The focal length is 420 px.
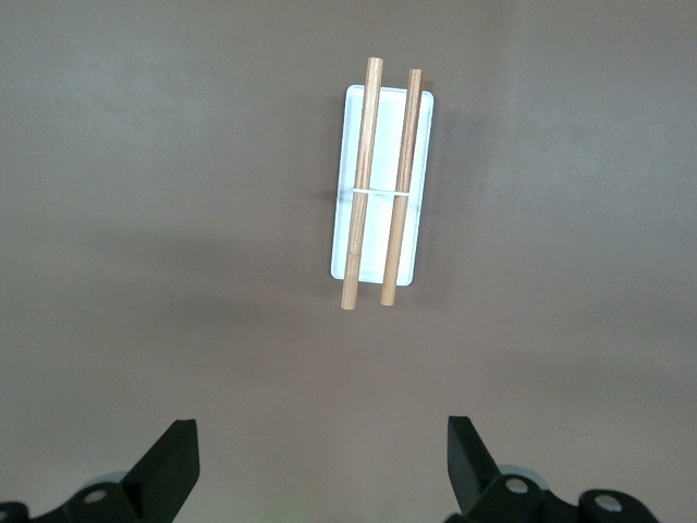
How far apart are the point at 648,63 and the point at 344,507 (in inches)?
27.87

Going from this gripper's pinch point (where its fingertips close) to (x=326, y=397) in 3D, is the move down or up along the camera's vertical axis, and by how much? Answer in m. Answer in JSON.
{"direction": "down", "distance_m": 0.122}

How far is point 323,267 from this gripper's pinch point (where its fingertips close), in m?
0.40

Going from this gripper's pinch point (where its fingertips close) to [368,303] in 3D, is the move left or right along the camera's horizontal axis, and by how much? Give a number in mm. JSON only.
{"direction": "right", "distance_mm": 33}

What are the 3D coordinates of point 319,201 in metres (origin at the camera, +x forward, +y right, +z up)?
(0.544, -0.041, 0.084)

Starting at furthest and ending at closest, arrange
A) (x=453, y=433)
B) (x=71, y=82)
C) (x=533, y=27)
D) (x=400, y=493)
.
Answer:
1. (x=400, y=493)
2. (x=71, y=82)
3. (x=533, y=27)
4. (x=453, y=433)

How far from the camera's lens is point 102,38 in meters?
0.52

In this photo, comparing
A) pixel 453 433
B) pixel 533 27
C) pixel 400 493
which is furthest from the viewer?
pixel 400 493

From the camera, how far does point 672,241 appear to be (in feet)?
1.73

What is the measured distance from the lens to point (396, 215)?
1.442 ft

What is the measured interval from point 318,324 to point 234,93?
31.6cm

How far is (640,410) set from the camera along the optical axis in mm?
569

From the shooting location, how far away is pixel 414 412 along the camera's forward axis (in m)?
0.59

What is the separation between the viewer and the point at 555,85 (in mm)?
503

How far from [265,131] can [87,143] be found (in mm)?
236

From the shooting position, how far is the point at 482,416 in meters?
0.58

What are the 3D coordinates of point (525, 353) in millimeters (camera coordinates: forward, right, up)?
(565, 233, -117)

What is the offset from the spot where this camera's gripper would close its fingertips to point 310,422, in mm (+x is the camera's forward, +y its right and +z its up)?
(437, -48, -160)

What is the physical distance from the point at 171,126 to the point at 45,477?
22.21 inches

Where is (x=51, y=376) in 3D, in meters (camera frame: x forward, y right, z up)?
(0.609, -0.437, -0.160)

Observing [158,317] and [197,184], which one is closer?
[197,184]

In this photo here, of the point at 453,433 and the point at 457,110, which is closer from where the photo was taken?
the point at 453,433

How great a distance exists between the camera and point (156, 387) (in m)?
0.60

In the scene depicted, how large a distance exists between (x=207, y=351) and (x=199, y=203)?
0.674 feet

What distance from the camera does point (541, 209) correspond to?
0.53 metres

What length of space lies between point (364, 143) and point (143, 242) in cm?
35.0

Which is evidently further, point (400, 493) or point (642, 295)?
point (400, 493)
